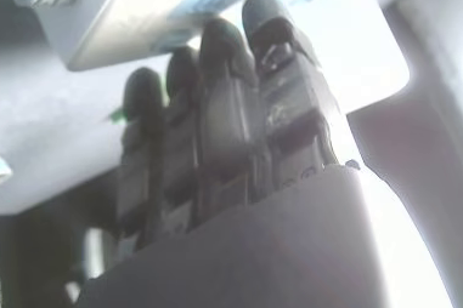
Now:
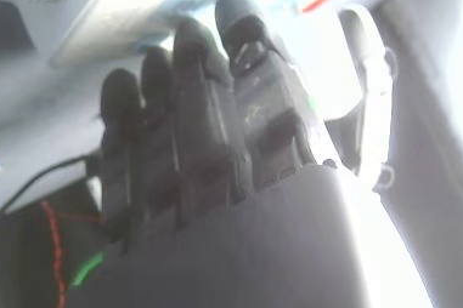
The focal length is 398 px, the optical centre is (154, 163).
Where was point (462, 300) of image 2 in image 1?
out of view
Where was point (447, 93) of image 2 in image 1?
out of view
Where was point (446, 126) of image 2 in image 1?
out of view
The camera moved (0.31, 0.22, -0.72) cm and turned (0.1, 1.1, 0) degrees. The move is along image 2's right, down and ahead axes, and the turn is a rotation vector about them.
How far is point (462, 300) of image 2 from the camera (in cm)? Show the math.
In image 1: out of view, so can't triangulate
Depth ≈ 54.2 cm
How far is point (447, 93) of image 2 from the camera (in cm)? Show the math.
In image 1: out of view, so can't triangulate
Depth ≈ 54.9 cm
